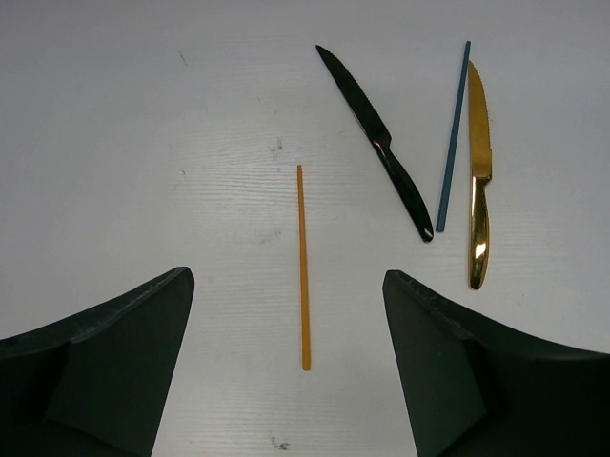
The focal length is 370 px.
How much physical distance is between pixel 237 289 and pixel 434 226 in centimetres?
19.1

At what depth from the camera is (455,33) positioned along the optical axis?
359mm

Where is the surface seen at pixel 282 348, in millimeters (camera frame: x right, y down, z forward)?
(-17, 104, 339)

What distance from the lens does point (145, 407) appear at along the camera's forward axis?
0.351 feet

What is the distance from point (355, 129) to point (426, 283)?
0.158 meters

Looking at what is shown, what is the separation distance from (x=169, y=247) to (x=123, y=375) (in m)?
0.271

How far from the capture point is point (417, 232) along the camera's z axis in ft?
1.127

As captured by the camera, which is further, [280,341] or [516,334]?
[280,341]

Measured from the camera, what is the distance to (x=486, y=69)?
1.163ft

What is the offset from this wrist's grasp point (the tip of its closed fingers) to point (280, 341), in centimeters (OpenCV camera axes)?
(-1.3, 8.1, 19.1)

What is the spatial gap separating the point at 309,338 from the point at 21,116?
1.182 ft

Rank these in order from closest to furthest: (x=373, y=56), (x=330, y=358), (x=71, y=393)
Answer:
(x=71, y=393) < (x=330, y=358) < (x=373, y=56)

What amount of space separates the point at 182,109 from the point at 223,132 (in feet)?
0.156

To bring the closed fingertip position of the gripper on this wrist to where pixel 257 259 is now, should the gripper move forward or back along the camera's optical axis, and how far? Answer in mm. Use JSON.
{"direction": "forward", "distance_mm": 198}

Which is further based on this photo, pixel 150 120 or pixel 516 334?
pixel 150 120

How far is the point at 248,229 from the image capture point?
35.0 centimetres

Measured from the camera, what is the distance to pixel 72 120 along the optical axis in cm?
36.7

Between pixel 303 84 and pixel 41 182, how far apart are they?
275 millimetres

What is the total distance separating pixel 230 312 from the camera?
0.344 meters

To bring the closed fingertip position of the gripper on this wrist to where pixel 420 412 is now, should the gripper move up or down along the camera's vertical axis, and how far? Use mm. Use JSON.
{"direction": "down", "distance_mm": 34}

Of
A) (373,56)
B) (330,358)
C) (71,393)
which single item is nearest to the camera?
(71,393)

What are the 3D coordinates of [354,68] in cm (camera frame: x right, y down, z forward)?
(5.1, -16.2, 36.0)

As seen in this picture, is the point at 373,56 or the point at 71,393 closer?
the point at 71,393

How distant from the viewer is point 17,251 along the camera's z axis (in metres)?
0.358

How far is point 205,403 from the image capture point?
33.8 centimetres

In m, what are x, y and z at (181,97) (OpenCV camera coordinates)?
(-0.118, -0.135, 0.364)

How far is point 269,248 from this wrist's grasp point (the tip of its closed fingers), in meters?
0.200
